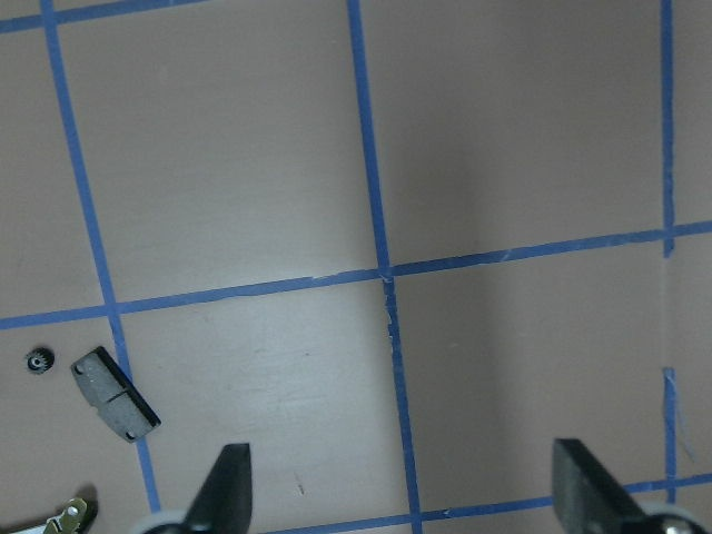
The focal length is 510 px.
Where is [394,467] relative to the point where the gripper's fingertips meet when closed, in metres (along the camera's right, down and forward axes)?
(0.019, 0.128, 0.316)

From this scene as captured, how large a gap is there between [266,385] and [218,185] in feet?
0.592

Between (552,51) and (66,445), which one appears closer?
(552,51)

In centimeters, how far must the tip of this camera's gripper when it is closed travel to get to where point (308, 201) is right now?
29.8

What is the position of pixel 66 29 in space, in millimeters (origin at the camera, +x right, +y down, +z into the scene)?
(-233, -187, 404)

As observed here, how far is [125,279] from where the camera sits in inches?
17.39

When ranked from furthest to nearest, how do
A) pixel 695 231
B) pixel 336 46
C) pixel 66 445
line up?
1. pixel 66 445
2. pixel 695 231
3. pixel 336 46

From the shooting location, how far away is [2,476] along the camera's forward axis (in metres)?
0.475

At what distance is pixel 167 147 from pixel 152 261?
0.319ft

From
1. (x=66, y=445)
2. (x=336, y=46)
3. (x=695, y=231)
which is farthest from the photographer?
(x=66, y=445)

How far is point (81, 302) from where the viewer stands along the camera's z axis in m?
0.445

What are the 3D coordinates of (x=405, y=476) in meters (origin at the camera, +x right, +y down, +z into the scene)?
(0.041, 0.196, 0.478)

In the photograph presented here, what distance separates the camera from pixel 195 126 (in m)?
0.419

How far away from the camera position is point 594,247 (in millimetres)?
440

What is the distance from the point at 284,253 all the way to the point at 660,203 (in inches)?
12.64

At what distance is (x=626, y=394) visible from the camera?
0.465 metres

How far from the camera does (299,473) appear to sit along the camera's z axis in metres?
0.476

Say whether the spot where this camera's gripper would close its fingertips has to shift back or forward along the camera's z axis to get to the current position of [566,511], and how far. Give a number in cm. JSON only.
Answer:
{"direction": "back", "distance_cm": 2.5}

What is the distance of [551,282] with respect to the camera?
445 mm

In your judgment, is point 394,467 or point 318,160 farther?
point 394,467

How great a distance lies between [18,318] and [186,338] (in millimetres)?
147

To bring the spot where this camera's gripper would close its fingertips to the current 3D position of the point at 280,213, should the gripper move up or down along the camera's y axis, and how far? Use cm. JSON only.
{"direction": "up", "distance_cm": 10.3}

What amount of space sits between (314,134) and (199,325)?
0.631 feet

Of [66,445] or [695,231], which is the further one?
[66,445]

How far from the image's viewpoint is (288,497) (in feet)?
1.578

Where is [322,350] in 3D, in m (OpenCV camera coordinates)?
(-0.034, 0.075, 0.455)

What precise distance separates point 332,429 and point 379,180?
0.748 ft
